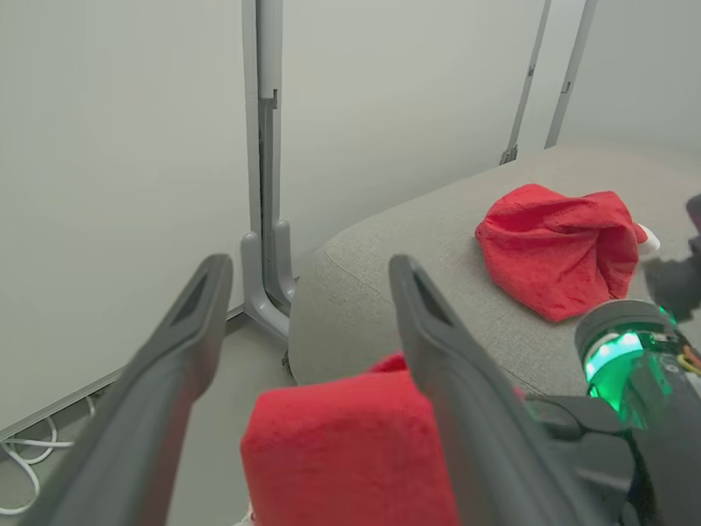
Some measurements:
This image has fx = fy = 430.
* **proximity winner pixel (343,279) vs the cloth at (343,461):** the cloth at (343,461)
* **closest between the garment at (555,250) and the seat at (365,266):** the garment
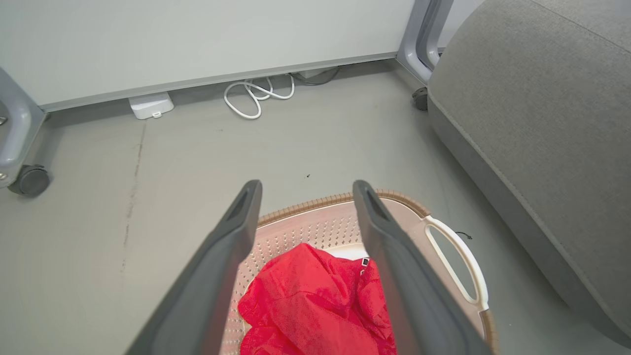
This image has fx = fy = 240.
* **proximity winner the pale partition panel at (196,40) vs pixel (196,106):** the pale partition panel at (196,40)
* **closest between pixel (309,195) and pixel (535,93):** pixel (535,93)
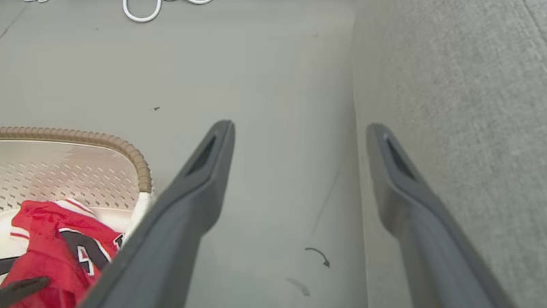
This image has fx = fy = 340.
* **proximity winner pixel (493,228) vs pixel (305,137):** pixel (493,228)
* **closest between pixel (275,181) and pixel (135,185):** pixel (135,185)
